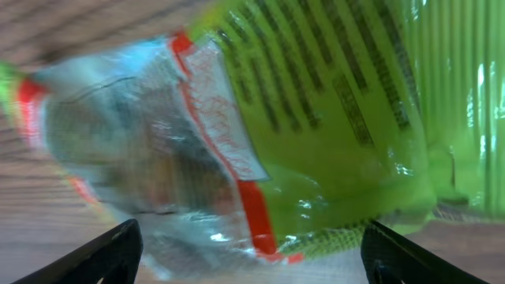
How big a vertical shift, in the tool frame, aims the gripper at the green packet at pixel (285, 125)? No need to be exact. Up 0.03 m.
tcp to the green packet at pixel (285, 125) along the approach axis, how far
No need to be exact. 0.03 m.
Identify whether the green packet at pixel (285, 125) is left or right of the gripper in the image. Right.
